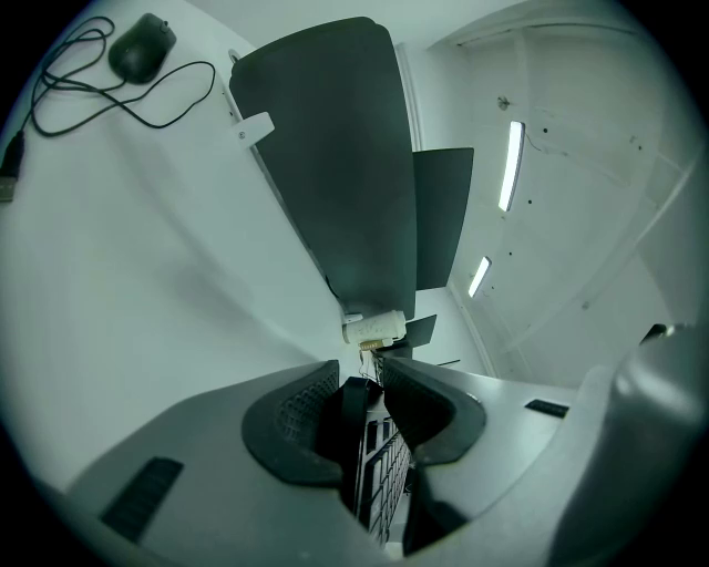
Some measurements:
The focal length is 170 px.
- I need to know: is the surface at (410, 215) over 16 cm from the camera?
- Yep
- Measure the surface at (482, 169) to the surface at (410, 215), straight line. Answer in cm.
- 353.1 cm
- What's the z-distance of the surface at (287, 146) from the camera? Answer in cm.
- 21.7 cm
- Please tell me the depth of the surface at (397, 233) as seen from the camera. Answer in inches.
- 14.0 in
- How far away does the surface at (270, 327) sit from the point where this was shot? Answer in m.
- 0.203 m
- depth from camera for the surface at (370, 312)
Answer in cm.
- 61.8 cm
